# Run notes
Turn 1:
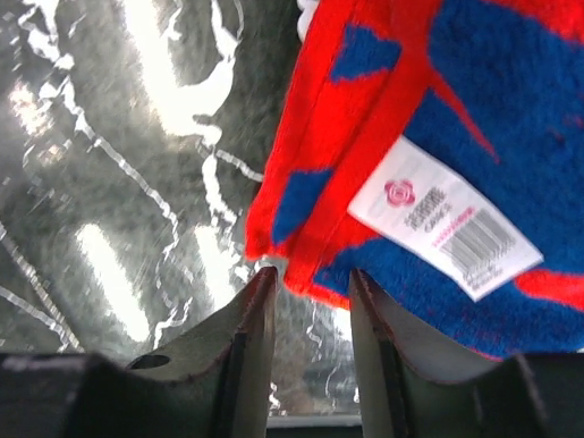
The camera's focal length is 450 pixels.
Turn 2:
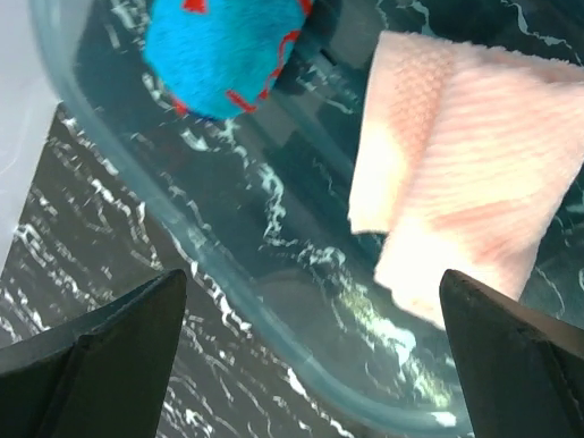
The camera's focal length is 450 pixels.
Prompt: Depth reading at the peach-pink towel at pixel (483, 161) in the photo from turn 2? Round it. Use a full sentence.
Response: The z-distance from the camera to the peach-pink towel at pixel (483, 161) in the photo from turn 2 is 0.19 meters.

